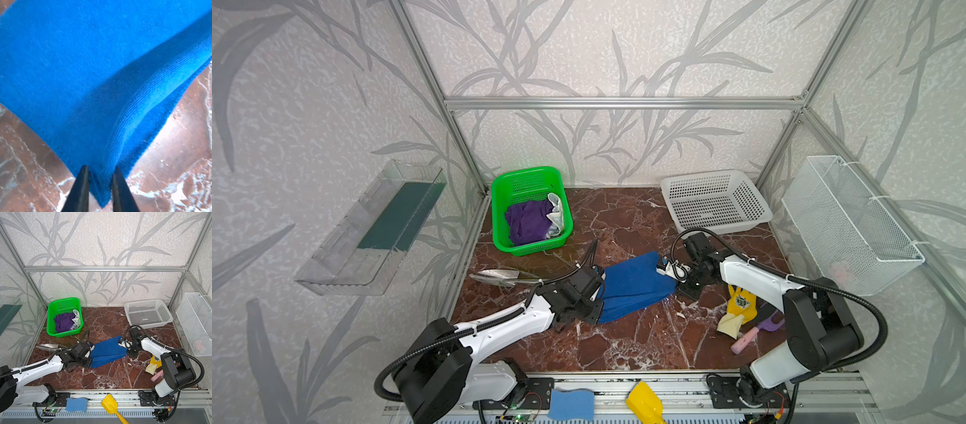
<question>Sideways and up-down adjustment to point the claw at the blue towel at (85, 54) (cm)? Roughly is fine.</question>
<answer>left by 1 cm; up by 6 cm</answer>
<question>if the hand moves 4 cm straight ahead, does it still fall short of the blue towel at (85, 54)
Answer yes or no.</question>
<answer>yes</answer>
